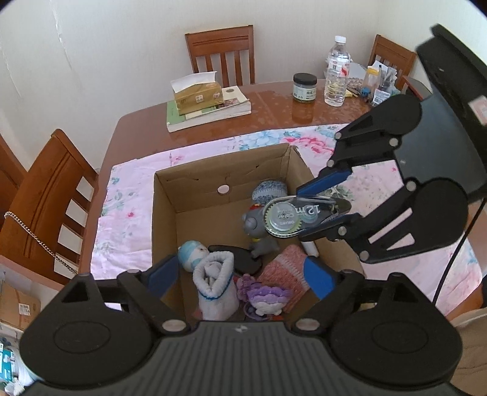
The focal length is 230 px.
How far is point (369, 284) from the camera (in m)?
0.08
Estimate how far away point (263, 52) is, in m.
1.18
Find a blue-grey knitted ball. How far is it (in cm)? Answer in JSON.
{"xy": [269, 189], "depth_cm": 36.5}
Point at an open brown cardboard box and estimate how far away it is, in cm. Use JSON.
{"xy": [162, 213], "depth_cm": 31.5}
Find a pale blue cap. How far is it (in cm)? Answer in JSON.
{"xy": [187, 253], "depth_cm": 30.6}
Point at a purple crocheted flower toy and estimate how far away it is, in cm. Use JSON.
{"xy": [268, 300], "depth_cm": 24.6}
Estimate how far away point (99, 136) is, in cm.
135.5
